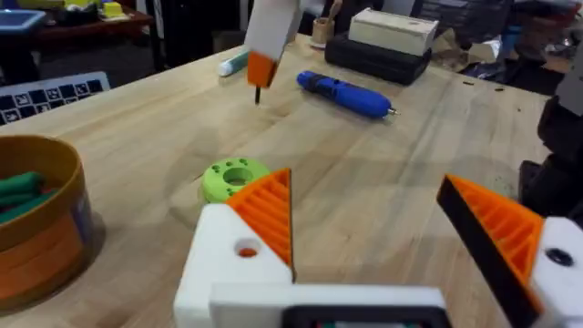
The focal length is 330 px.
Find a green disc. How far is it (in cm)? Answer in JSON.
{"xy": [233, 172], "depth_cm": 43.5}
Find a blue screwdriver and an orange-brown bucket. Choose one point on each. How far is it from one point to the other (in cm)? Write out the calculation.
Blue screwdriver: pixel (365, 101), depth ≈ 60.8 cm
Orange-brown bucket: pixel (46, 237), depth ≈ 26.0 cm
Gap in the image plane ≈ 37.5 cm
Depth gap = 60.8 - 26.0 = 34.8 cm
Distance = √(gap in the image plane² + depth gap²) = √(37.5² + 34.8²) = 51.2 cm
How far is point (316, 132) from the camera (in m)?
0.569
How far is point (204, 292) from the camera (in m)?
0.112
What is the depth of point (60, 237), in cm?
27.4
